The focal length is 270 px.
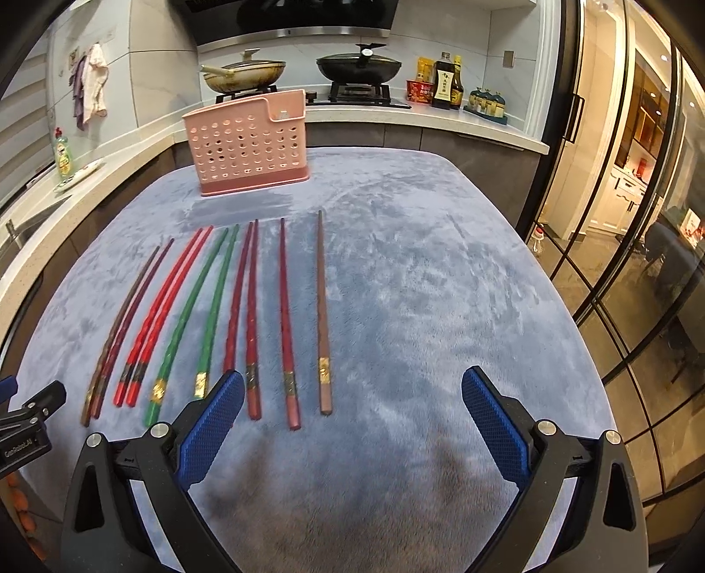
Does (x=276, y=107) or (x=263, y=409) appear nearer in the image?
(x=263, y=409)

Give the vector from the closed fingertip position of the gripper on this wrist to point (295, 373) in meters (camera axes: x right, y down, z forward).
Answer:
(-0.042, 0.017, 0.052)

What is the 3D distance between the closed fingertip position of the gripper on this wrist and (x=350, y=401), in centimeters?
4.9

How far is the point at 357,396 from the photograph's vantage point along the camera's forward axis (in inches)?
6.68

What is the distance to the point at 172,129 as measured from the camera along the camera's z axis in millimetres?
648

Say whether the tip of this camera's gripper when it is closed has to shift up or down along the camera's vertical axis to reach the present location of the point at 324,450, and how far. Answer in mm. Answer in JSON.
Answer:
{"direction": "down", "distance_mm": 56}

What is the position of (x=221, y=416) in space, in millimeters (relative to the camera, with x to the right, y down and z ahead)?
(-49, 45, 86)

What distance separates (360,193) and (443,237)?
0.141 metres

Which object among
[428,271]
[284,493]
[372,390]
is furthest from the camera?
[428,271]

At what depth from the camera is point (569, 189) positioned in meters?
1.634

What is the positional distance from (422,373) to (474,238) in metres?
0.196

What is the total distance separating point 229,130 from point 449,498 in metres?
0.470

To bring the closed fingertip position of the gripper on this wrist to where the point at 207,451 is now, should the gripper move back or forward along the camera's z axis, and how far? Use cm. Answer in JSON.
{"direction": "back", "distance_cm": 5.9}

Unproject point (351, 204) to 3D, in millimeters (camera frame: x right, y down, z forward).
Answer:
(-3, -118, 340)

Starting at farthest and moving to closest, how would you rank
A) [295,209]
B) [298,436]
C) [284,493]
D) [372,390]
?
[295,209] → [372,390] → [298,436] → [284,493]

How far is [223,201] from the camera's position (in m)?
0.362

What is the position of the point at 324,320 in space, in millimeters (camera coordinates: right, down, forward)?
(-23, 19, 210)

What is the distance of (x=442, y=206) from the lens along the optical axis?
13.78 inches

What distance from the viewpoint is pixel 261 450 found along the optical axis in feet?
0.466

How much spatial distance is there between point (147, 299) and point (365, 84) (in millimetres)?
1023

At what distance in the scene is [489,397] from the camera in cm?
8.5

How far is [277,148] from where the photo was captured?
1.159 feet

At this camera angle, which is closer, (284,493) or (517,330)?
(284,493)

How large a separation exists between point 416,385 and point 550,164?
45.16 inches

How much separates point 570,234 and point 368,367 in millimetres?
2562

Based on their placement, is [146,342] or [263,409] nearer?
[263,409]

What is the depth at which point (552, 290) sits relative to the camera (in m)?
0.243
